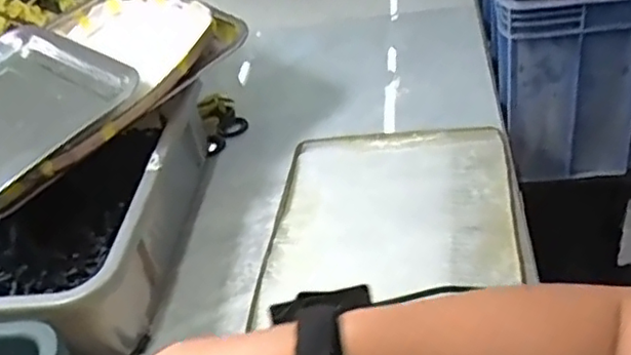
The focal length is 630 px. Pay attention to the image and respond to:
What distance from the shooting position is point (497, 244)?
1.856ft

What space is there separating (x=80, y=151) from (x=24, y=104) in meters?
0.130

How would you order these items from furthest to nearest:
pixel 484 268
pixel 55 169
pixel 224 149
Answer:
pixel 224 149
pixel 55 169
pixel 484 268

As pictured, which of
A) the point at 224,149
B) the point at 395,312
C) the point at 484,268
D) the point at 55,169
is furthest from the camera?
the point at 224,149

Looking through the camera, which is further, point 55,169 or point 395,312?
point 55,169

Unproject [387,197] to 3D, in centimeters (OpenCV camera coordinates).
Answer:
(7.4, 2.1, 64.4)

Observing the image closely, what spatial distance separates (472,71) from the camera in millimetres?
777

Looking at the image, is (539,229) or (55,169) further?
(539,229)

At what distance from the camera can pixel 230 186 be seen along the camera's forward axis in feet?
2.391

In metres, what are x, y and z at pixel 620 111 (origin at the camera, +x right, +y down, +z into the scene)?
(0.347, -0.076, 0.697)

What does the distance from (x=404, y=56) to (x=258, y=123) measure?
203 millimetres

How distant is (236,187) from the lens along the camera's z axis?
2.384 feet

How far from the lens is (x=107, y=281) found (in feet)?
1.619

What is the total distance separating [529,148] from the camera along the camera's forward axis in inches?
28.98

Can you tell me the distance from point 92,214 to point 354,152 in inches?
10.81

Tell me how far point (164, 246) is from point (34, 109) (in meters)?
0.202

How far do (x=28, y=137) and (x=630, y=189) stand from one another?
674mm

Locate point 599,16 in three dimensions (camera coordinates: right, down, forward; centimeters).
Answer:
(28.3, -16.0, 61.9)

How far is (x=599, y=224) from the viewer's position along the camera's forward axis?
81.1cm

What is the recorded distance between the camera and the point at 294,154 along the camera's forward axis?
74.4 centimetres

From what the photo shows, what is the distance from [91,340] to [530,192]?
0.541 metres

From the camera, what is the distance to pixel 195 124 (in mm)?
727

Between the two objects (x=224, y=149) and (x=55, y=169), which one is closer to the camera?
(x=55, y=169)
